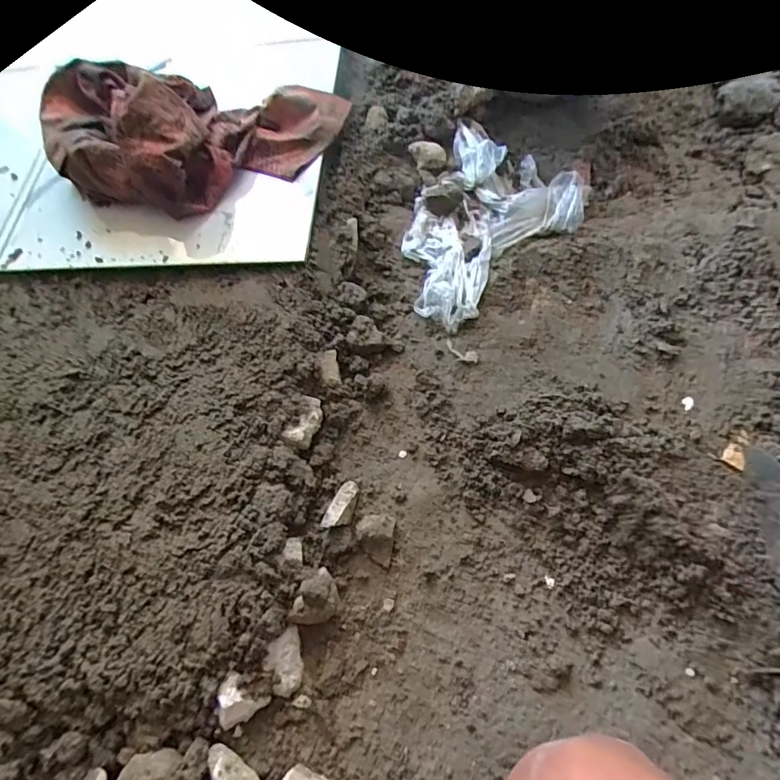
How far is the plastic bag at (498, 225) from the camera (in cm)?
75.7
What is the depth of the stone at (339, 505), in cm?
61.1
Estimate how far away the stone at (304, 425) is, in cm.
64.4
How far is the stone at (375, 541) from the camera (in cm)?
59.7
